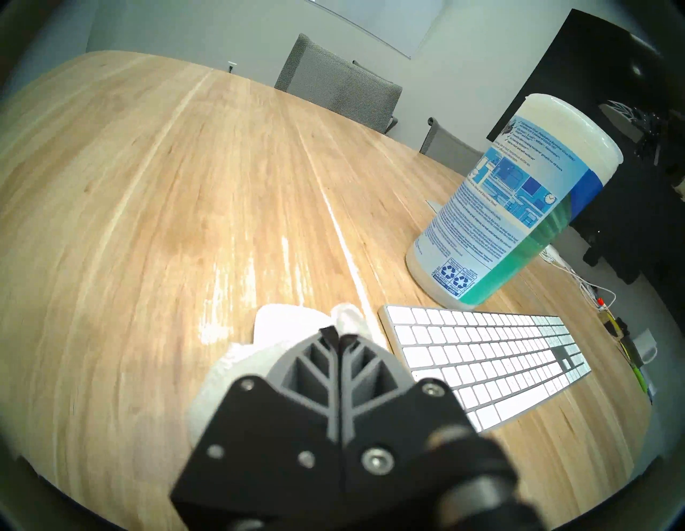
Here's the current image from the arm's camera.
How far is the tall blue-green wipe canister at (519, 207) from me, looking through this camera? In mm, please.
Roughly 203 mm
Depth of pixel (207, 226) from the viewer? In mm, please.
Roughly 202 mm
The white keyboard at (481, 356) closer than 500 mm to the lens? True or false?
True
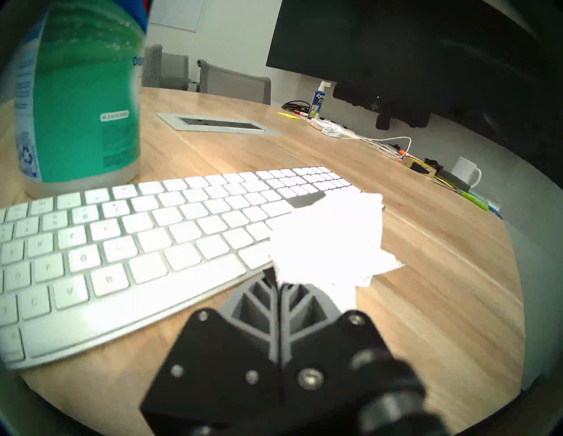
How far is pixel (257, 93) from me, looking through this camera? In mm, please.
Roughly 1157 mm
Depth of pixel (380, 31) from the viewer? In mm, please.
Roughly 776 mm
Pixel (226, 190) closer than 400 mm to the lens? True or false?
True
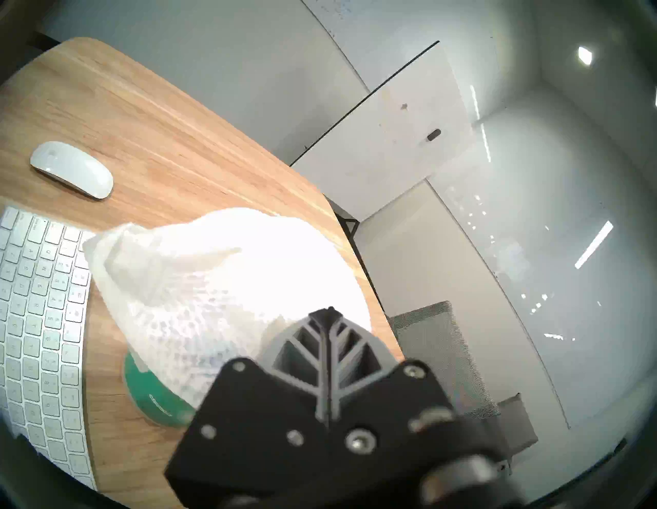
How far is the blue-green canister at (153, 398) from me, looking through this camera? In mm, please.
Roughly 168 mm
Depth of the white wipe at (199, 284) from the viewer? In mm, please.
Roughly 100 mm
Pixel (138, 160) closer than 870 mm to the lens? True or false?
True
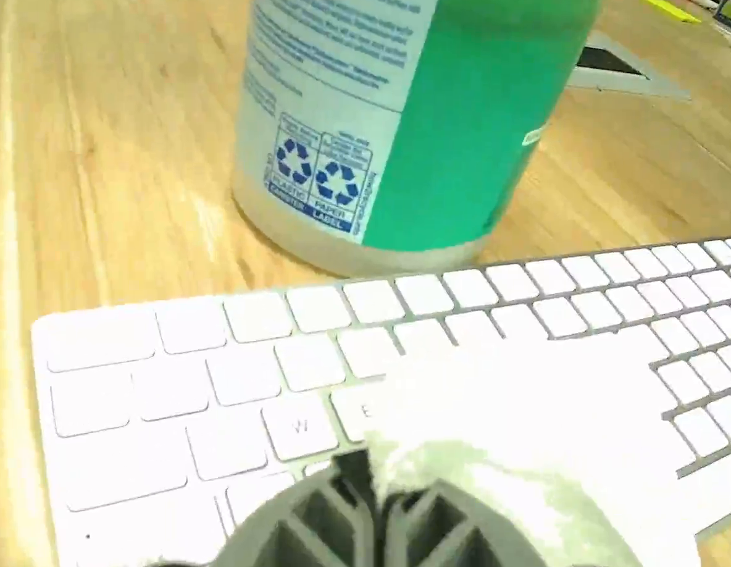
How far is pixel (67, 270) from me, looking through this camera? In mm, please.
Roughly 181 mm
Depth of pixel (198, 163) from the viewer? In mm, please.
Roughly 239 mm
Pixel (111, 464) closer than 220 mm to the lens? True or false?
True
